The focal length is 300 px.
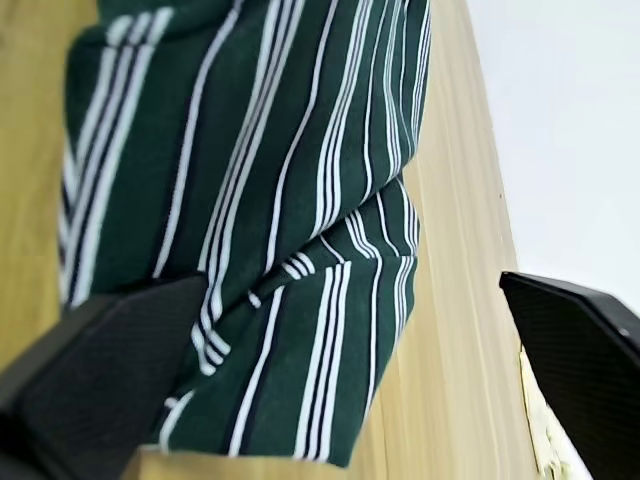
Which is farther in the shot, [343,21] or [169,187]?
[343,21]

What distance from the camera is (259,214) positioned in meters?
0.115

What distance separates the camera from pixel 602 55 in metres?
0.572

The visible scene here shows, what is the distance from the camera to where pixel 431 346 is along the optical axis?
24.9 centimetres

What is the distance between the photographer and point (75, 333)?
0.046 metres

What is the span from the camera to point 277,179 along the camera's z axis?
0.121m

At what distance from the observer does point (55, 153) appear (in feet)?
0.298

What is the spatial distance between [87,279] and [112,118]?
0.120 feet

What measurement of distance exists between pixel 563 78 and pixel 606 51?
0.081m

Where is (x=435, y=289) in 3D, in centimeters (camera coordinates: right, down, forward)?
(9.8, 3.0, 27.7)

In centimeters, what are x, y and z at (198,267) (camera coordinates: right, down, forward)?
(-3.9, 0.3, 9.0)

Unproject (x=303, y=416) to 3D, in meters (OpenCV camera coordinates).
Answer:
(-0.009, 0.060, 0.113)

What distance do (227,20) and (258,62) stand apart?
0.014m

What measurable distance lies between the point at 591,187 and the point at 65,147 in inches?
30.57

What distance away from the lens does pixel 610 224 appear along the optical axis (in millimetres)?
562

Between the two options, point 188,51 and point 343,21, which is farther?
point 343,21

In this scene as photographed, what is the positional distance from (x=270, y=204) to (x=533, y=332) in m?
0.094

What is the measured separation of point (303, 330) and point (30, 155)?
3.79 inches

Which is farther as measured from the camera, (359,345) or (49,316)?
(359,345)

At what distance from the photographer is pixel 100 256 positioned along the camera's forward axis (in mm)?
68

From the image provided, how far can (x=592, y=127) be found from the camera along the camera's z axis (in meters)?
0.589
